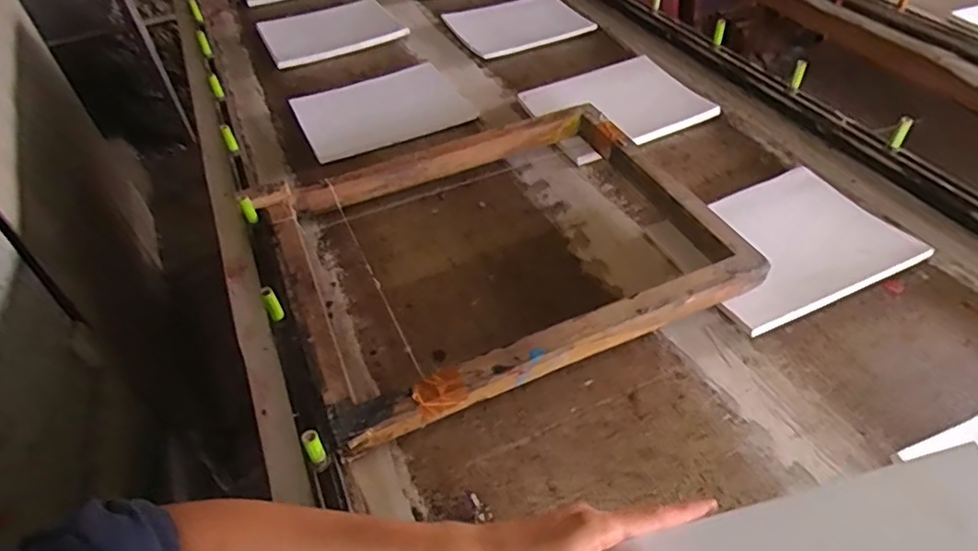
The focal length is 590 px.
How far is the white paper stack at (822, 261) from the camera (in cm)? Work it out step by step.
Edges: (722, 311), (905, 232)
Actual size ≈ 25.0 cm
Size in pixels = √((905 - 722)² + (311 - 232)²) = 199 px
Distance from the camera = focal length × actual size / size in pixels = 590 × 25.0 / 199 = 74.1 cm
